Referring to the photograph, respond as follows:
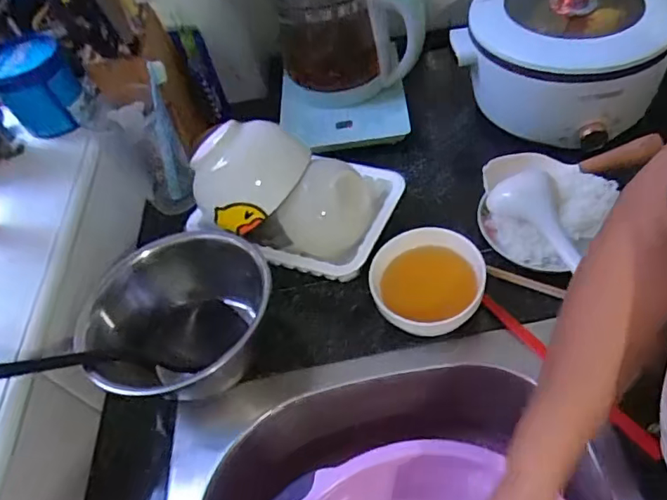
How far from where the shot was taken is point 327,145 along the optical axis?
71.7 centimetres

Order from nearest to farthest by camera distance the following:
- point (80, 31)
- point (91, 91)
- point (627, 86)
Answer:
point (627, 86) → point (80, 31) → point (91, 91)

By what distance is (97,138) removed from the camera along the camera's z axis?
673 mm

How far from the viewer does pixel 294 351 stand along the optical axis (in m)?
0.561

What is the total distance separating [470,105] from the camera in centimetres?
68.2

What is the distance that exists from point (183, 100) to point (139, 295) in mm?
333

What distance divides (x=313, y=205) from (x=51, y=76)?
1.092ft

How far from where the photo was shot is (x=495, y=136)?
675 mm

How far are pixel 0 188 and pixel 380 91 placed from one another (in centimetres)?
46.0

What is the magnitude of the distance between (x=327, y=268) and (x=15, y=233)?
12.49 inches

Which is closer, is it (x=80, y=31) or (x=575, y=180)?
(x=575, y=180)

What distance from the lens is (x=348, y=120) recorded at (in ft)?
2.407

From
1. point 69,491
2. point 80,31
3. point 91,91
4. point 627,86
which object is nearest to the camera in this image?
point 69,491

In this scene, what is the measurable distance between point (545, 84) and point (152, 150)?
483mm

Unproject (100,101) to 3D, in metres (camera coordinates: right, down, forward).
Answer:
(-0.281, -0.185, 0.710)

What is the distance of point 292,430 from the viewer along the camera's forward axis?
0.544 m

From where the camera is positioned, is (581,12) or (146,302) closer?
(146,302)

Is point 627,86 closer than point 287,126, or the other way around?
point 627,86

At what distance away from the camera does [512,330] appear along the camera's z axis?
20.46 inches

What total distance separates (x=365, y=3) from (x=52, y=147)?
1.344 ft

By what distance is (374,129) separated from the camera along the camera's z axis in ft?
2.353

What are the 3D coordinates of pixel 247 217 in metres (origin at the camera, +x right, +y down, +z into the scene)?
(-0.084, -0.034, 0.562)

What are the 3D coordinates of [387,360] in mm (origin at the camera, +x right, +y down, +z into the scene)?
(58, 111, 532)
